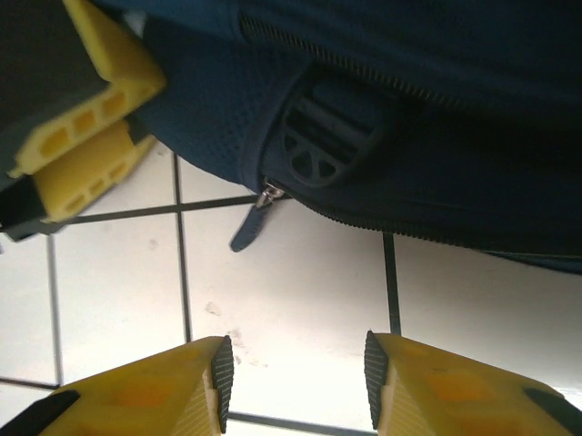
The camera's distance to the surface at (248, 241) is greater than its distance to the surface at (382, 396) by 8 centimetres.
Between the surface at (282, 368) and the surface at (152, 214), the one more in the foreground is the surface at (282, 368).
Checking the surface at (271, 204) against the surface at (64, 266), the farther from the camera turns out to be the surface at (64, 266).
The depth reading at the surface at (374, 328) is 14 centimetres.
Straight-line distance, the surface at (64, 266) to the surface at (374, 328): 18 centimetres.
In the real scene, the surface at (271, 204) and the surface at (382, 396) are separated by 9 centimetres, point to point.
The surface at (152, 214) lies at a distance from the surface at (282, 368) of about 10 centimetres.
